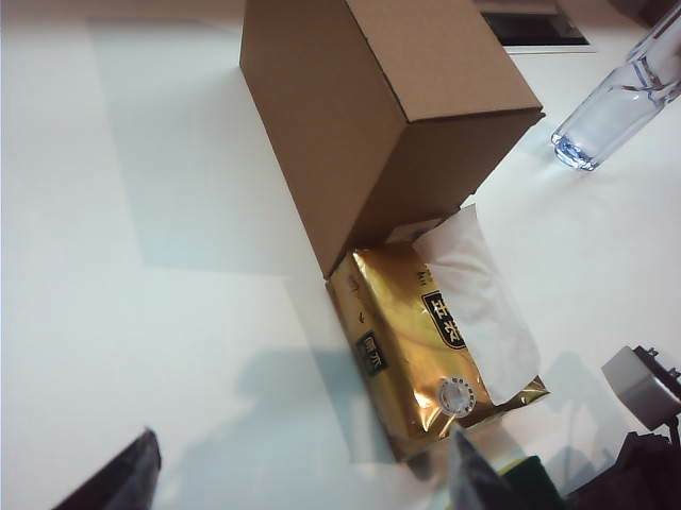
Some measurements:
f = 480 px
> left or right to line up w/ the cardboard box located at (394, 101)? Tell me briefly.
Right!
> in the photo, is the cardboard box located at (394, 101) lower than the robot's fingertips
No.
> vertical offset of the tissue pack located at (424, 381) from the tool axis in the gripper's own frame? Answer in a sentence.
Move the gripper 0.131 m down.
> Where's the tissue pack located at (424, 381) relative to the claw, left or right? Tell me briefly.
Easy: right.
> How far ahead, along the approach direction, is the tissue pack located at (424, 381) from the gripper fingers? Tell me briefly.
Still 0.157 m.
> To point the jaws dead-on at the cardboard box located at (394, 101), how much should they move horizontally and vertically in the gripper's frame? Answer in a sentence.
Go 0.030 m right and 0.031 m up.
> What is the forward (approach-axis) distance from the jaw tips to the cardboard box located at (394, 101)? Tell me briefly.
0.182 m forward.
